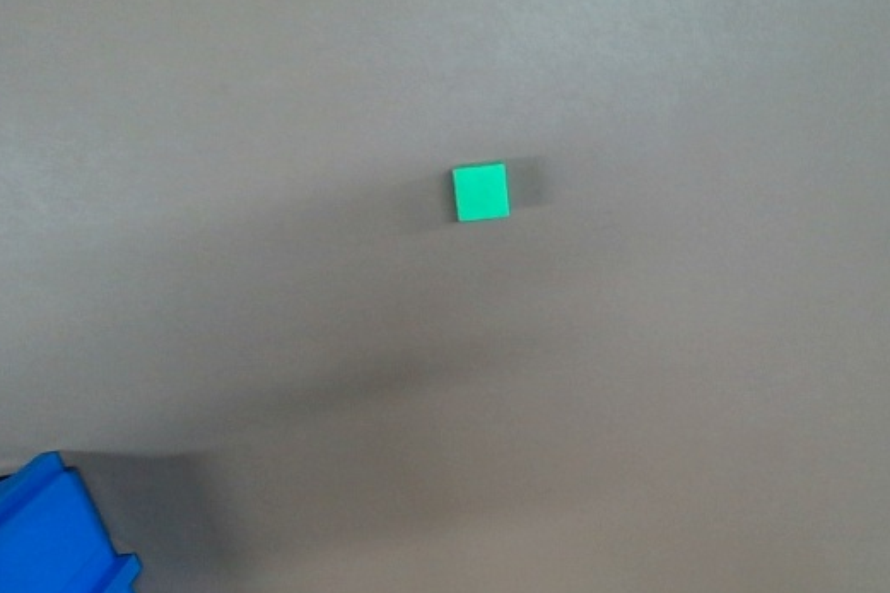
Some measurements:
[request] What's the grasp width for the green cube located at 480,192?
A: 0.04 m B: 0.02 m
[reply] A
